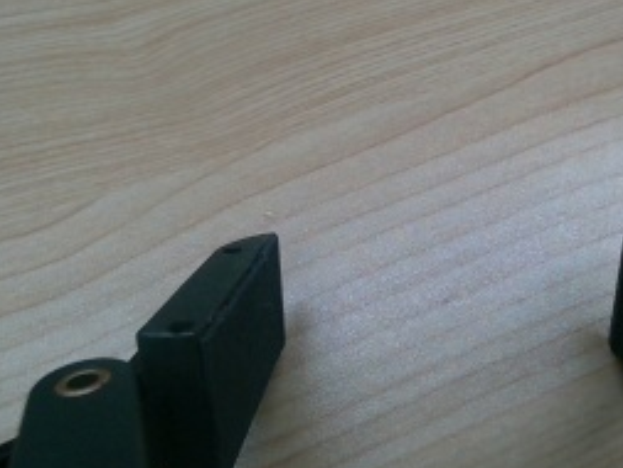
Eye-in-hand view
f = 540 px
How far back from the lens is the point at (562, 304), in centimeters? No need to be exact. Answer in a sentence.

From the lens, the point at (562, 304) is about 10 cm away.

Not the pixel distance, the real one: how far is the point at (176, 417) from the point at (474, 131), in centimeters? No need to be exact. Answer in a sentence.

The point at (176, 417) and the point at (474, 131) are 10 cm apart.

Who is nearer to the camera, the point at (474, 131) or the point at (176, 417)? Answer in a sentence.

Comparing how far the point at (474, 131) and the point at (176, 417) are from the camera, the nearer is the point at (176, 417).

please estimate depth for the point at (501, 121)
I need it in centimeters. No need to be exact. Answer in a sentence.

From the look of it, the point at (501, 121) is 13 cm from the camera.

